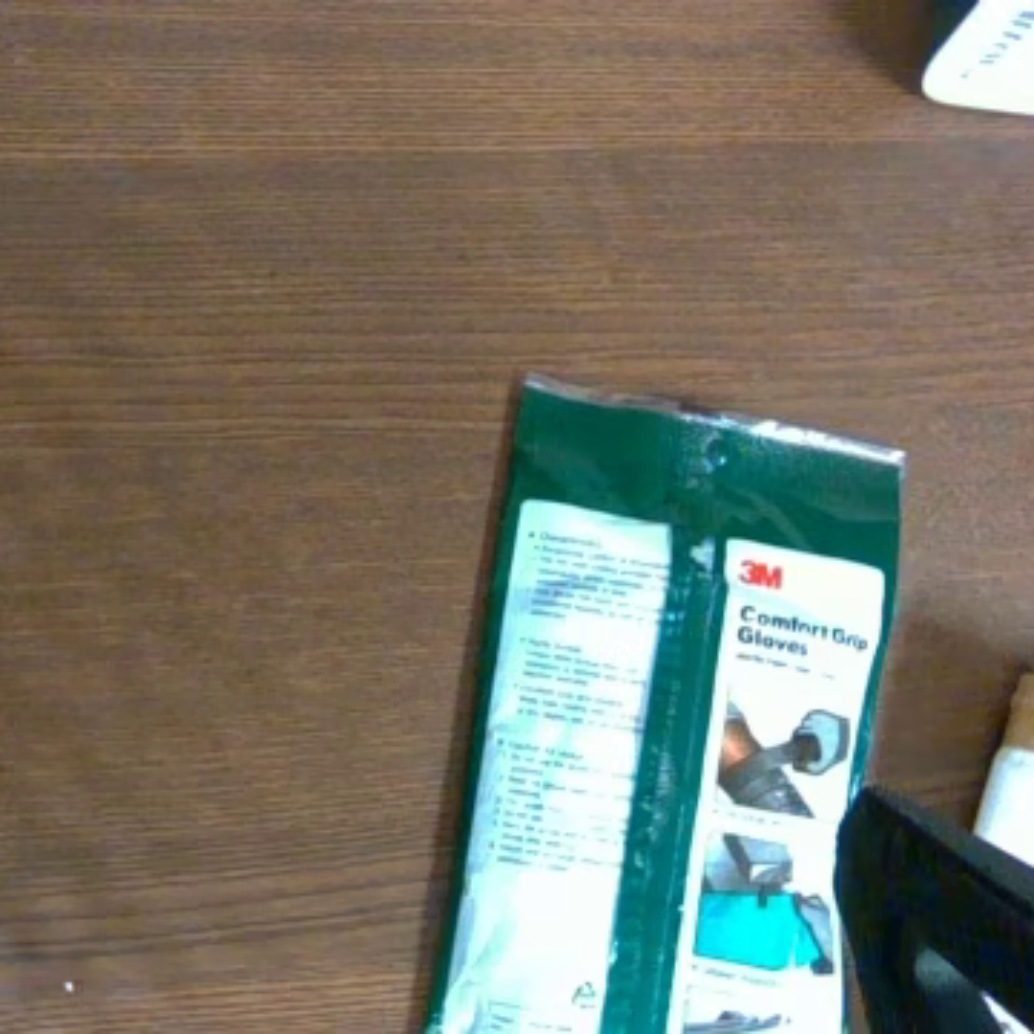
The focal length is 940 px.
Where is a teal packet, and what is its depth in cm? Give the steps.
Pixel: (699, 532)
Edge pixels: (481, 704), (865, 757)
Size in the image = sqrt((865 - 481)^2 + (757 - 704)^2) = 388 px
True size: about 13.1 cm
Distance from the camera = focal length * true size / size in the image = 940 * 13.1 / 388 = 31.7 cm
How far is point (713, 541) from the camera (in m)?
0.32
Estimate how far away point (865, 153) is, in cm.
35.7
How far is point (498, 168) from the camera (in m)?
0.34
